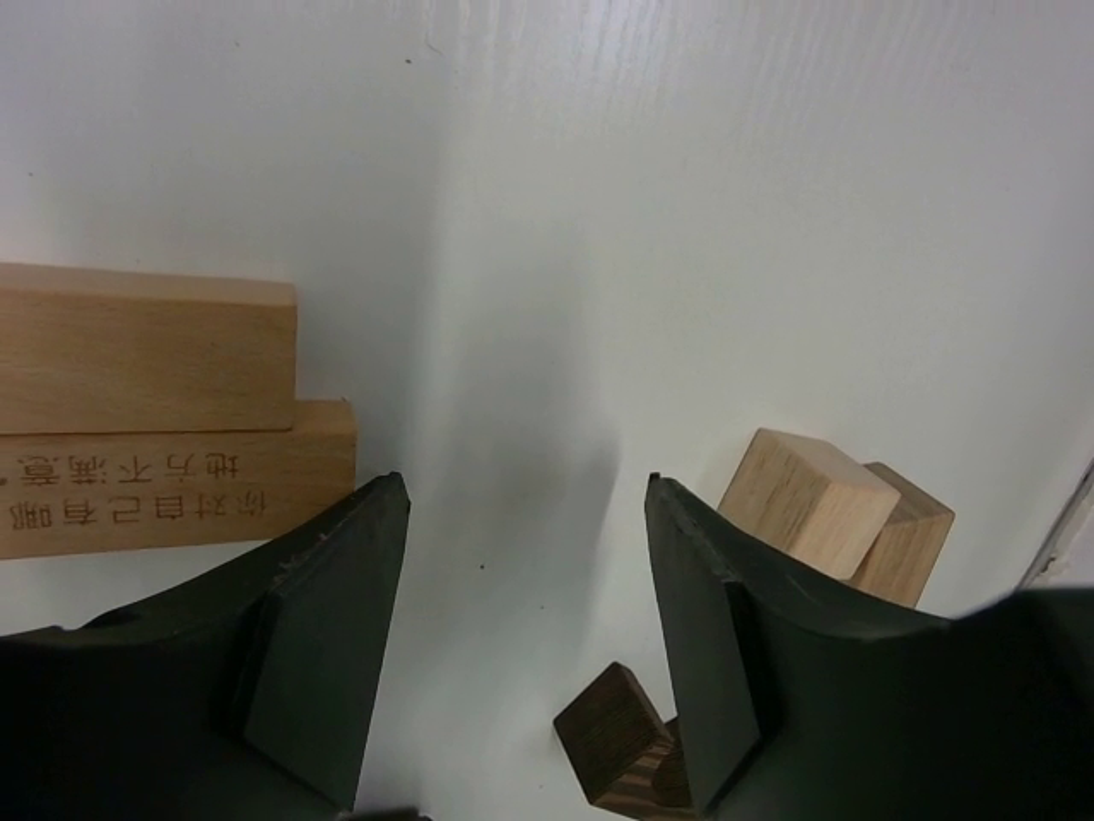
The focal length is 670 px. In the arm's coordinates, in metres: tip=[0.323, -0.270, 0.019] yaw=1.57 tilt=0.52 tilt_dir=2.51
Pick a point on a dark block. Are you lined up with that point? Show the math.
Dark block: pixel (616, 726)
Spot straight below the gripper: (505, 461)
Offset right in the image ≈ 0.028 m
Offset up in the image ≈ -0.091 m
Image right, in the arm's axes = (cos(yaw), sin(yaw)) = (cos(1.57), sin(1.57)) = (0.001, 1.000)
Image up, in the arm's axes = (-sin(yaw), cos(yaw)) = (-1.000, 0.001)
Move = offset right × image right + offset up × image up = 0.028 × (0.001, 1.000) + (-0.091) × (-1.000, 0.001) = (0.091, 0.028) m
Goal = tip + move = (0.323, -0.270) + (0.091, 0.028) = (0.414, -0.242) m
Distance to move = √(0.091² + 0.028²) = 0.095 m
Lined up (within 0.02 m)? 0.095 ≥ 0.02, so no
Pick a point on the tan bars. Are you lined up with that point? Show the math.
Tan bars: pixel (146, 349)
Spot straight below the gripper: (505, 461)
Offset right in the image ≈ -0.064 m
Offset up in the image ≈ 0.044 m
Image right, in the arm's axes = (cos(yaw), sin(yaw)) = (cos(1.57), sin(1.57)) = (0.001, 1.000)
Image up, in the arm's axes = (-sin(yaw), cos(yaw)) = (-1.000, 0.001)
Move = offset right × image right + offset up × image up = -0.064 × (0.001, 1.000) + 0.044 × (-1.000, 0.001) = (-0.044, -0.064) m
Goal = tip + move = (0.323, -0.270) + (-0.044, -0.064) = (0.279, -0.334) m
Distance to move = √((-0.044)² + (-0.064)²) = 0.078 m
Lined up (within 0.02 m)? 0.078 ≥ 0.02, so no
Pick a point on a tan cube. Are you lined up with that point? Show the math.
Tan cube: pixel (811, 495)
Spot straight below the gripper: (505, 461)
Offset right in the image ≈ 0.075 m
Offset up in the image ≈ -0.012 m
Image right, in the arm's axes = (cos(yaw), sin(yaw)) = (cos(1.57), sin(1.57)) = (0.001, 1.000)
Image up, in the arm's axes = (-sin(yaw), cos(yaw)) = (-1.000, 0.001)
Move = offset right × image right + offset up × image up = 0.075 × (0.001, 1.000) + (-0.012) × (-1.000, 0.001) = (0.012, 0.075) m
Goal = tip + move = (0.323, -0.270) + (0.012, 0.075) = (0.335, -0.195) m
Distance to move = √(0.012² + 0.075²) = 0.076 m
Lined up (within 0.02 m)? 0.076 ≥ 0.02, so no
